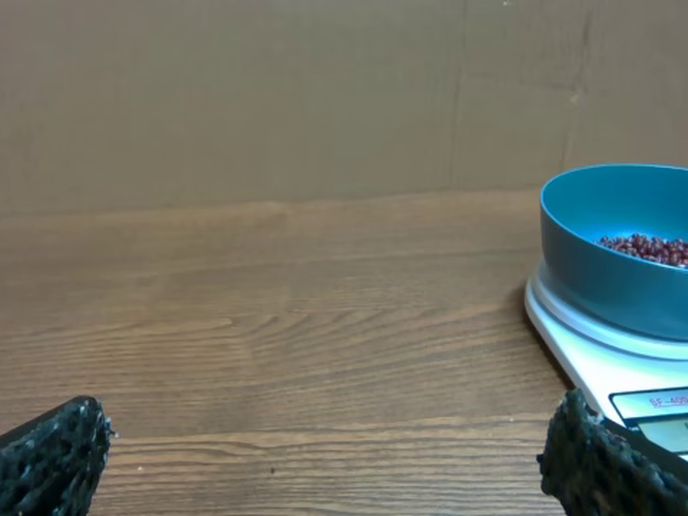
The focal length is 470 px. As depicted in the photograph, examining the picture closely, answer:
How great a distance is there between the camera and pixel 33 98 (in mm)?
542

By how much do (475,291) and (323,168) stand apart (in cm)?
27.5

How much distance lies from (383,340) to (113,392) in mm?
203

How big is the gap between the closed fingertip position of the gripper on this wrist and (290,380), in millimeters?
249

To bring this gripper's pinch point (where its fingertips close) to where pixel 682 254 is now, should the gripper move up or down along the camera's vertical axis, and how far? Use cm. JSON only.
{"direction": "up", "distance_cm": 3.7}

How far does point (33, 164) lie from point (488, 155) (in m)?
0.582

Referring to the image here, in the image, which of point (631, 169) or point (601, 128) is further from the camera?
point (601, 128)

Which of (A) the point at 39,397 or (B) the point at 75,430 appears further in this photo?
(A) the point at 39,397

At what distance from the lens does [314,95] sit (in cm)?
55.8

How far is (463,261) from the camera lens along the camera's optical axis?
465 millimetres

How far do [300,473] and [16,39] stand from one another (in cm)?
55.9

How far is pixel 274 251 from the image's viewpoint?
49.9 centimetres

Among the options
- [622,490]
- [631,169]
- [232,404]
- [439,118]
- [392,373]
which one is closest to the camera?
[622,490]

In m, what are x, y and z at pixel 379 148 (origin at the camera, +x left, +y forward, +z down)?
(-0.044, 0.593, -0.139)

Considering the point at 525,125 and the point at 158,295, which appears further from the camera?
the point at 525,125

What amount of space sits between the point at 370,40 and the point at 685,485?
545 mm

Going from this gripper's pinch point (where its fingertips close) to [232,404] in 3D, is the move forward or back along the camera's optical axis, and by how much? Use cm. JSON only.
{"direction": "forward", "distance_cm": 22.2}

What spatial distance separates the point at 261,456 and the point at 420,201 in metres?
0.395

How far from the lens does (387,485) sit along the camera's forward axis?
262 mm

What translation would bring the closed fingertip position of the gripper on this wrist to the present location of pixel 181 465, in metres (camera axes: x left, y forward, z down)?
(0.096, 0.182, 0.091)

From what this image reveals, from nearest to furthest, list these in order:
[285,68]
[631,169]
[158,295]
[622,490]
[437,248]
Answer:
[622,490], [631,169], [158,295], [437,248], [285,68]

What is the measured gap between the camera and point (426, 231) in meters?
0.524

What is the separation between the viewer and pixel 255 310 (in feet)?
1.344

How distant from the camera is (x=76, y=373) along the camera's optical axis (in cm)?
34.9

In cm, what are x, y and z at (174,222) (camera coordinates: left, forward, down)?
(21.1, 57.4, -4.3)

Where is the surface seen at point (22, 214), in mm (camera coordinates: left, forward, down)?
(433, 613, -59)

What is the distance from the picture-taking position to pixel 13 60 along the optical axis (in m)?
0.521
